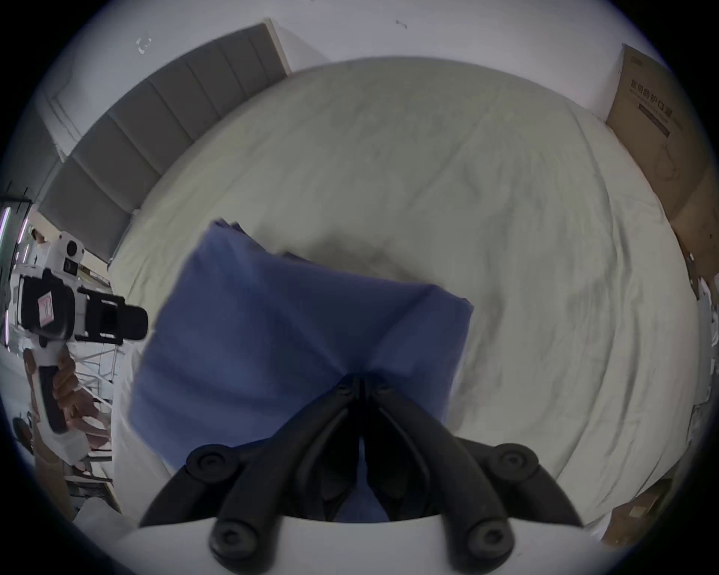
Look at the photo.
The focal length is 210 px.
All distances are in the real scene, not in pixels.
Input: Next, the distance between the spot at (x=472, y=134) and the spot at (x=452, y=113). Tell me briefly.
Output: Close to 7.1 centimeters.
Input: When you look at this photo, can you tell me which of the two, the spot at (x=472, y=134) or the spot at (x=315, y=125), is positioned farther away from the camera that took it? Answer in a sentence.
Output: I think the spot at (x=315, y=125).
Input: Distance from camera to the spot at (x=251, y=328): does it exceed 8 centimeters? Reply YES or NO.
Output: YES.
